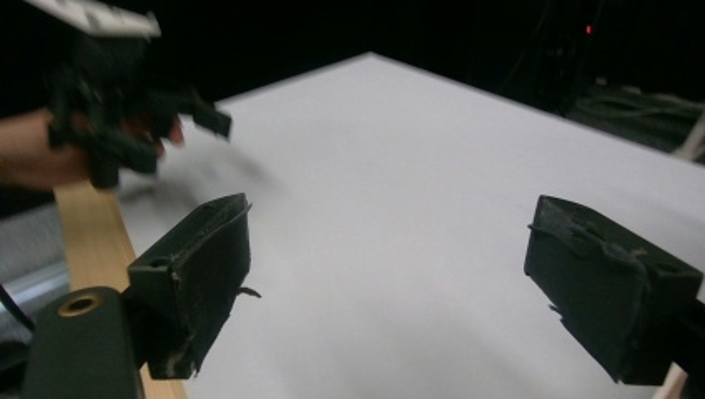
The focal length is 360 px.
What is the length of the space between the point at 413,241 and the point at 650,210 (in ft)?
0.721

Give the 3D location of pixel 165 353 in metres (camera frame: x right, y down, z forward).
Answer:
(-0.035, 0.029, 0.068)

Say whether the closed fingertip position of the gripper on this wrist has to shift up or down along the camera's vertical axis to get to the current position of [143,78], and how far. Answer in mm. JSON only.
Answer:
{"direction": "up", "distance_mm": 116}

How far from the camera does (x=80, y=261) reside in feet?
1.094

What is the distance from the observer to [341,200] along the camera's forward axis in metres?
0.368

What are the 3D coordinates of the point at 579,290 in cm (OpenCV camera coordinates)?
(4.9, 2.0, 7.8)

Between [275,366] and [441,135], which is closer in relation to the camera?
[275,366]

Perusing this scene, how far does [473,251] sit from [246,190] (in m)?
0.239

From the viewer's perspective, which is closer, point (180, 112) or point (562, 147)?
point (180, 112)

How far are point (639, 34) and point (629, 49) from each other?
2.94 inches

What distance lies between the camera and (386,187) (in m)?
0.381

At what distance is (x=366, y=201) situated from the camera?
364mm

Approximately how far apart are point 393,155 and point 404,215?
0.348 ft

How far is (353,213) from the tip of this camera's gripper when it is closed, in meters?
0.240

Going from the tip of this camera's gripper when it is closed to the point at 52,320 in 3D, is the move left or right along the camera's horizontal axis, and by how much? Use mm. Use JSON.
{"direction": "left", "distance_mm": 56}

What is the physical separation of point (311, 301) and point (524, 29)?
1465mm

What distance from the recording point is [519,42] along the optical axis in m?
1.391

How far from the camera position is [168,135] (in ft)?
1.094

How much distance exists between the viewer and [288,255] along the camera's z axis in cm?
31.5

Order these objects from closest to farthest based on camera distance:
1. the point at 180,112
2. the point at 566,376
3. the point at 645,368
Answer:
the point at 645,368
the point at 566,376
the point at 180,112

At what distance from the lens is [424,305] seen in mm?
267

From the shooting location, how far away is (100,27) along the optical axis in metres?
0.272

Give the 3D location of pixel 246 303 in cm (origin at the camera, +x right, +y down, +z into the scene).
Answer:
(-8.1, 8.1, 27.9)

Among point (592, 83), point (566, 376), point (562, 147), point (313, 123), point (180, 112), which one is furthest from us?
point (592, 83)

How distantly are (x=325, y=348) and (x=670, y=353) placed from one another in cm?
21.0

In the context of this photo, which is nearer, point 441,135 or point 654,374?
point 654,374

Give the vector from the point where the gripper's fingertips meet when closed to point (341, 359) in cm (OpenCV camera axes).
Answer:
(-1.5, 10.0, 12.7)
